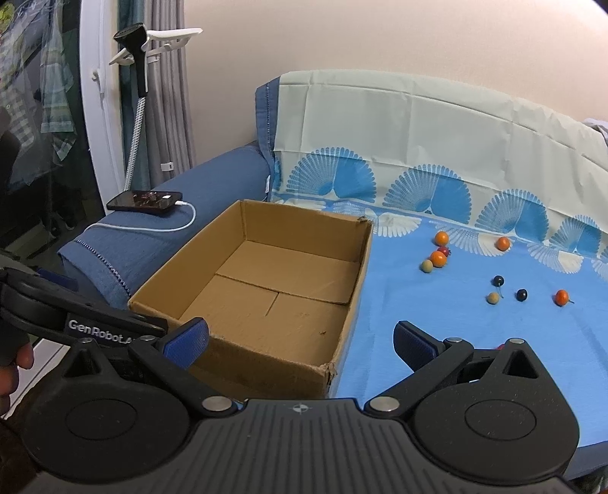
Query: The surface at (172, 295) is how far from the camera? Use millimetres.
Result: About 417 mm.
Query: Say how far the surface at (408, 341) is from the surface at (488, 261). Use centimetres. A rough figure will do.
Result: About 66 cm.
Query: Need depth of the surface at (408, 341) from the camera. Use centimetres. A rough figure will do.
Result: About 11 cm.
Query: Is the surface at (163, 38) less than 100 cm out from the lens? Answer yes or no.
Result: Yes.
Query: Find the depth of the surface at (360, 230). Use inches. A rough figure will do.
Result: About 21 in.
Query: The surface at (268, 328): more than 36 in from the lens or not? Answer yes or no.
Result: No.
